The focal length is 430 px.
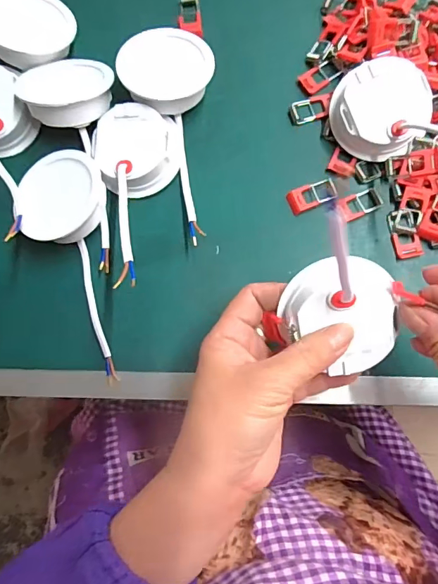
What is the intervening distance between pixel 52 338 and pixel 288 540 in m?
0.222

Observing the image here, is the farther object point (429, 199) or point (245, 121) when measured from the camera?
point (245, 121)

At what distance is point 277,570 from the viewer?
0.796 feet

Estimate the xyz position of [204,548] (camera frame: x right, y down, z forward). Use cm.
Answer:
(-0.8, 13.7, 22.9)

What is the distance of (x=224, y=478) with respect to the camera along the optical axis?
213mm

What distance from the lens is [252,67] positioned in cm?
35.6

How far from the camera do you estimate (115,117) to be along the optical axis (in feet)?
1.079

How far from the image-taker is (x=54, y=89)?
0.321 m

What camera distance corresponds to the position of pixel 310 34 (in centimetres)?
35.8

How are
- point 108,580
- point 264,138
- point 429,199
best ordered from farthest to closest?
point 264,138
point 429,199
point 108,580

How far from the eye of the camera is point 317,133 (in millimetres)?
340

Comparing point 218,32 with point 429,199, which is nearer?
point 429,199

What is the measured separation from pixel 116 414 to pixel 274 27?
1.239 ft

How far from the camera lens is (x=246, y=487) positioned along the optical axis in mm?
228

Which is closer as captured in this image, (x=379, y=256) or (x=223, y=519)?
(x=223, y=519)

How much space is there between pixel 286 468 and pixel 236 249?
0.593ft

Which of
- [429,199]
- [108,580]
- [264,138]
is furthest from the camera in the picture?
[264,138]

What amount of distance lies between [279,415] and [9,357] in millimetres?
224

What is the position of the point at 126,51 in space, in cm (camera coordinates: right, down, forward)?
(-7.0, -18.2, 33.0)

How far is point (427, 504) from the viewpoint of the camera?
390 mm

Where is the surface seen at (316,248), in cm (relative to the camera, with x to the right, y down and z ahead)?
(7.4, -3.3, 32.6)

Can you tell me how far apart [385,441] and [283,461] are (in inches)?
5.35

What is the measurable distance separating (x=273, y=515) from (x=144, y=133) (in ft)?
0.958
